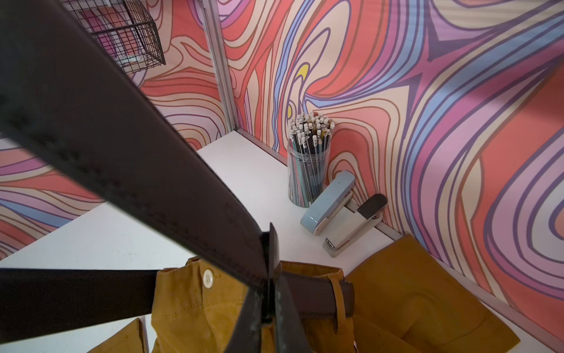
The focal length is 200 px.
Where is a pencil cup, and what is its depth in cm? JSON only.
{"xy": [306, 166], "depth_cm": 39.0}
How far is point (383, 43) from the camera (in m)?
0.301
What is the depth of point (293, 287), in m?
0.129
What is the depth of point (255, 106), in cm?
61.0
